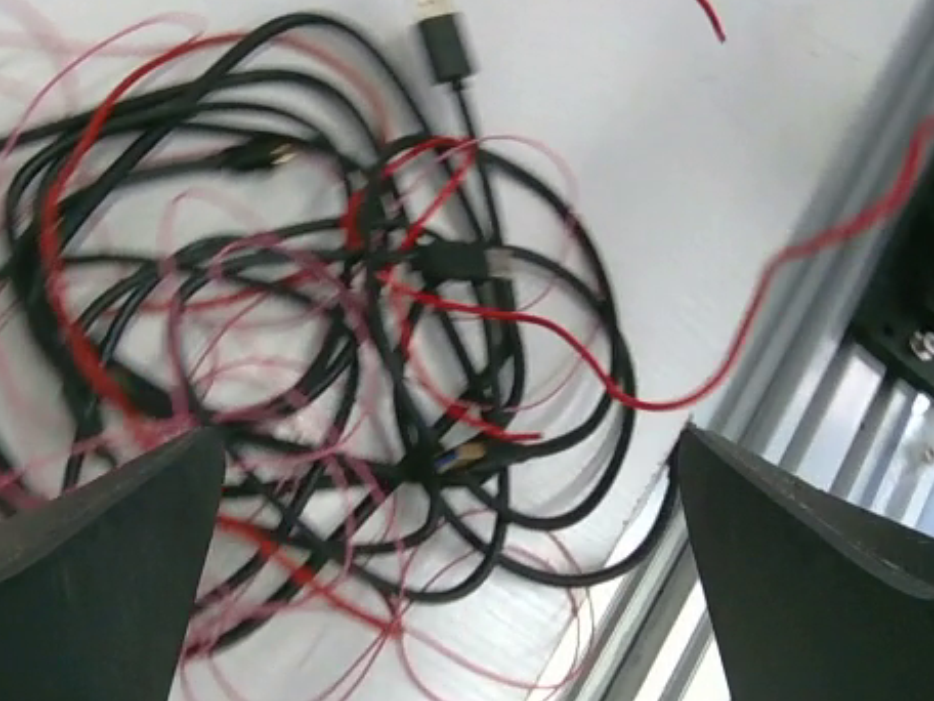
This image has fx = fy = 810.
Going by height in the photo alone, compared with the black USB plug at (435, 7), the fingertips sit lower.
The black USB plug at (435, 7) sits 10 inches from the gripper's fingertips.
